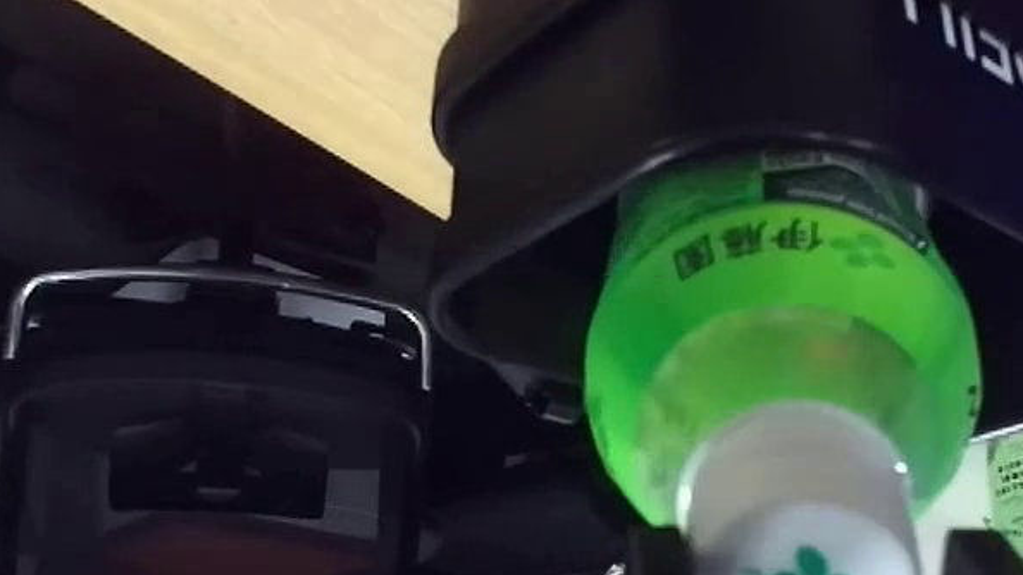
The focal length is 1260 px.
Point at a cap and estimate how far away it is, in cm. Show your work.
Position in the image: (794, 491)
Opposite edges: (695, 557), (912, 529)
Size in the image = sqrt((912 - 695)^2 + (557 - 529)^2) = 219 px
Real size: about 2.7 cm
Depth = focal length * real size / size in the image = 1260 * 2.7 / 219 = 15.5 cm
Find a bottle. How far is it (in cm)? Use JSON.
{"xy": [779, 345], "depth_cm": 18.3}
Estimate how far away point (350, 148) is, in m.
0.635
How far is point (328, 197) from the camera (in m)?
2.000
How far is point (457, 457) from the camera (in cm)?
245.8
